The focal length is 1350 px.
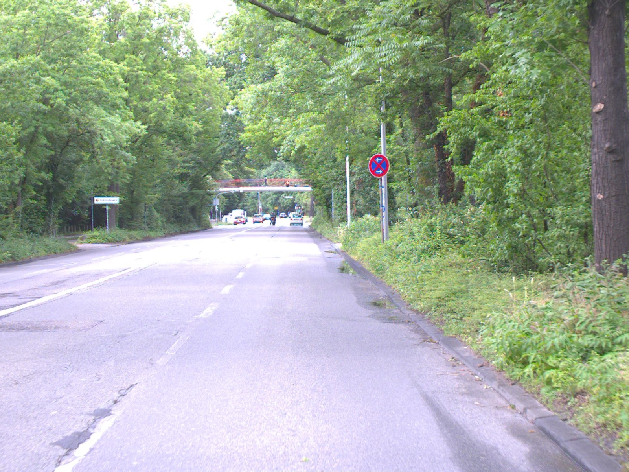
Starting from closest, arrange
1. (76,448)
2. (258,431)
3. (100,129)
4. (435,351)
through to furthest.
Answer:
(76,448) → (258,431) → (435,351) → (100,129)

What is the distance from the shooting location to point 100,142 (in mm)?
62252

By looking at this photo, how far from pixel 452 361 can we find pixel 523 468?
5733 mm

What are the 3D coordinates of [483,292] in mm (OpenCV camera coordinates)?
(2209, 738, 17578)

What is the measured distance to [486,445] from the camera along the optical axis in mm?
8845

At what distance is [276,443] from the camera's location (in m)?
8.89

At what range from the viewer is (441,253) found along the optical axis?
83.6 feet

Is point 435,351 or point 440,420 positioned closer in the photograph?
point 440,420

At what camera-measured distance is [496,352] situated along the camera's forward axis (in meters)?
13.1

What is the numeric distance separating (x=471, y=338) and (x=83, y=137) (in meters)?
48.5

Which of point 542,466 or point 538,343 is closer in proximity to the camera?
point 542,466

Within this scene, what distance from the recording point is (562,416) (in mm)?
9485

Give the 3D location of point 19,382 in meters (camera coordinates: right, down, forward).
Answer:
(-2.62, 1.29, 11.96)

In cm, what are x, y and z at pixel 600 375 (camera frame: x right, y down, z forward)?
(192, 93, 906)

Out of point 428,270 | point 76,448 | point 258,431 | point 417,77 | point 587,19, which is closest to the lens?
point 76,448

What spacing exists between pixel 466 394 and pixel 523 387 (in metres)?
0.47

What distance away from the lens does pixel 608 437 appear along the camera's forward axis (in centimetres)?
836

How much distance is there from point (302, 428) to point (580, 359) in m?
2.20

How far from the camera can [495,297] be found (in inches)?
652

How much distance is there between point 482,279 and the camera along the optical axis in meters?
18.7

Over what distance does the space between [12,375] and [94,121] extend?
50.4 meters

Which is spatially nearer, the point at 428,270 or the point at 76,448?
the point at 76,448

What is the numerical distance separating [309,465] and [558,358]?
9.30ft
